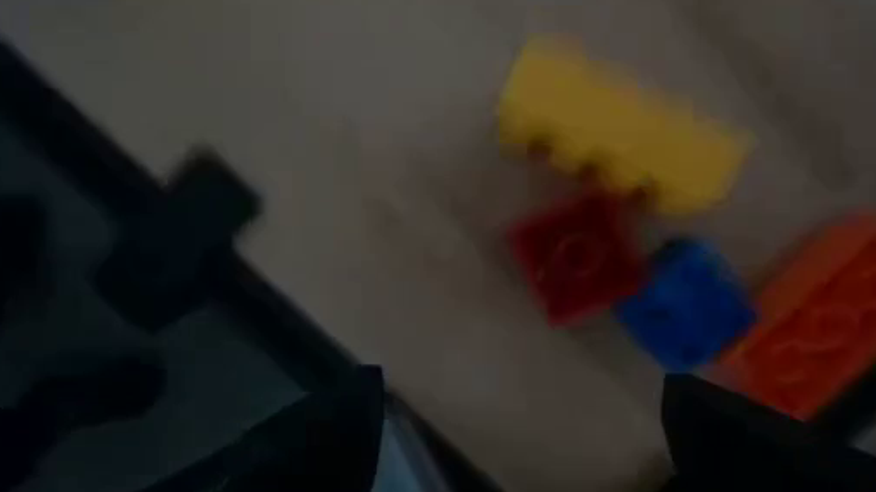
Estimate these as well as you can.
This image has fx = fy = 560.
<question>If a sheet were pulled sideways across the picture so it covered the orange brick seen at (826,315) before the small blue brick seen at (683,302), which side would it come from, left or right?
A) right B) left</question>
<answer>A</answer>
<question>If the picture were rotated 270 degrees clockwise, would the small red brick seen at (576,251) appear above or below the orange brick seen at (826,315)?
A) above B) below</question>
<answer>B</answer>
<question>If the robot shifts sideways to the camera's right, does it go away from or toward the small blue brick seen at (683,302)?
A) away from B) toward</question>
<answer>B</answer>
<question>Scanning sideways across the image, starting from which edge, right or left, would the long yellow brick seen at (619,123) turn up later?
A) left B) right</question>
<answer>A</answer>
